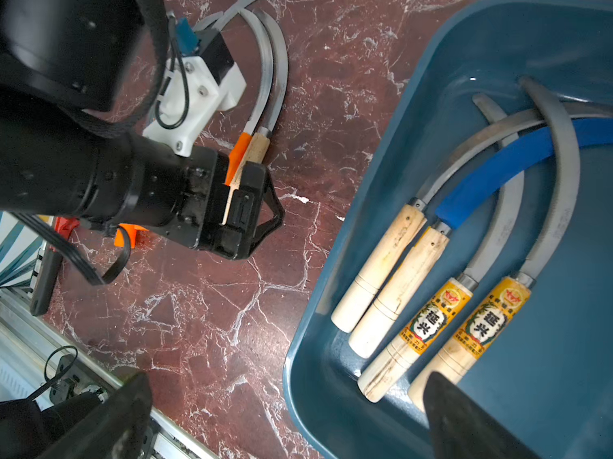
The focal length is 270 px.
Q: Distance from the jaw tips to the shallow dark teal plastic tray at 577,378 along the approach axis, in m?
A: Around 0.085 m
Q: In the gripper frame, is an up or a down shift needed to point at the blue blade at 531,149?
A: Up
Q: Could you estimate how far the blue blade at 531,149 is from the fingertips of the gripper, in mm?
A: Around 273 mm
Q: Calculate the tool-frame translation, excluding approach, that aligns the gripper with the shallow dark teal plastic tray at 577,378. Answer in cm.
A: Right: 23.1 cm; down: 10.8 cm
